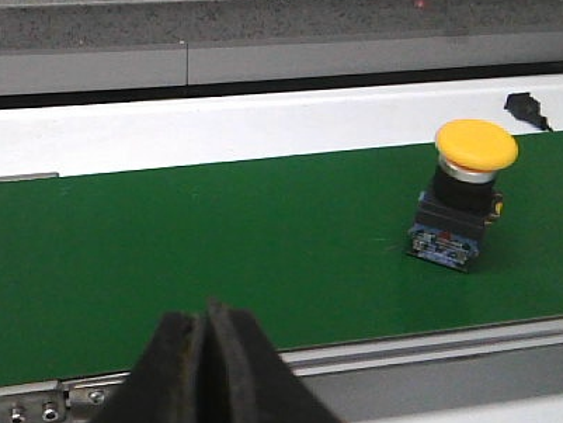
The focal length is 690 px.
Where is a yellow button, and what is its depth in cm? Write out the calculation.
Location: (472, 144)
Edge pixels: (437, 145), (515, 145)
Span in the image = 515 - 437 = 78 px
Physical span ≈ 3.7 cm
Depth = focal length * physical span / span in the image = 690 * 3.7 / 78 = 32.7 cm
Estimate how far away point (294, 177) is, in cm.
43.1
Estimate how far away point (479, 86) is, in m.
0.640
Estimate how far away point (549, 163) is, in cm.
44.2
